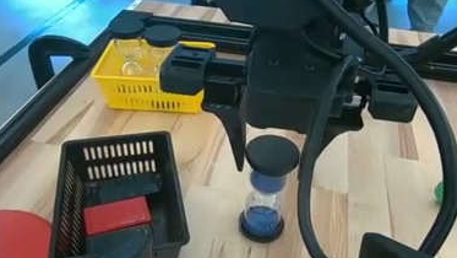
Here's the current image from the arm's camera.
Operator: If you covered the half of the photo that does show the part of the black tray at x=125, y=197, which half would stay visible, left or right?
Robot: right
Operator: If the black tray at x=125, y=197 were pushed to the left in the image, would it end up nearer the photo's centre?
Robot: no
